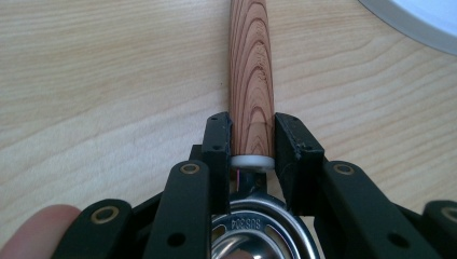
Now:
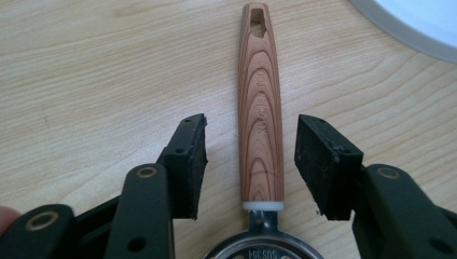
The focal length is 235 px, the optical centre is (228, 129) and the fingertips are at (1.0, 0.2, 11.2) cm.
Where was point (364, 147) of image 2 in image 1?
[352, 124]
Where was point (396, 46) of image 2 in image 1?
[384, 29]
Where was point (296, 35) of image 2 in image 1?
[285, 5]
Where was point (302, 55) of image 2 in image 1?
[290, 26]
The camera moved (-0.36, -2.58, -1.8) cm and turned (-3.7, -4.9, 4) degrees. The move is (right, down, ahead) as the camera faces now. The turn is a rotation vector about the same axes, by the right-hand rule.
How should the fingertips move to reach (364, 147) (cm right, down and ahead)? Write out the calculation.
Same point in image 1: (352, 124)
Lens distortion: small
Without the rotation = (352, 124) rotated by (3.7, 4.9, -4) degrees = (378, 98)
Parallax in y = 98 − 147 = -49 px
Pixels from centre = 98 − 129 = -31 px
Depth = (focal length × move down − pixels from centre × move ahead) ÷ parallax = (235 × (-2.58) − (-31) × (-1.8)) ÷ (-49) = (-606.3 − 55.8) ÷ (-49) = -662.1 ÷ (-49) = 13.5 cm
Right of the camera = (x − centre x) × depth ÷ focal length = (364 − 228) × 13.5 ÷ 235 = 7.8 cm
Down from the camera = (y − centre y) × depth ÷ focal length = (147 − 129) × 13.5 ÷ 235 = 1.0 cm
From the fingertips = (right, down, depth) − fingertips = (7.8, 1.0, 13.5) − (1.0, 0.2, 11.2) = (6.8, 0.8, 2.3) cm
Between the fingers? no
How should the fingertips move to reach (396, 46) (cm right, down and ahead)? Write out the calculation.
Same point in image 1: (384, 29)
Lens distortion: small
Without the rotation = (384, 29) rotated by (3.7, 4.9, -4) degrees = (412, -9)
Parallax in y = -9 − 46 = -55 px
Pixels from centre = -9 − 129 = -138 px
Depth = (focal length × move down − pixels from centre × move ahead) ÷ parallax = (235 × (-2.58) − (-138) × (-1.8)) ÷ (-55) = (-606.3 − 248.4) ÷ (-55) = -854.7 ÷ (-55) = 15.5 cm
Right of the camera = (x − centre x) × depth ÷ focal length = (396 − 228) × 15.5 ÷ 235 = 11.1 cm
Down from the camera = (y − centre y) × depth ÷ focal length = (46 − 129) × 15.5 ÷ 235 = -5.5 cm
From the fingertips = (right, down, depth) − fingertips = (11.1, -5.5, 15.5) − (1.0, 0.2, 11.2) = (10.1, -5.7, 4.3) cm
Between the fingers? no
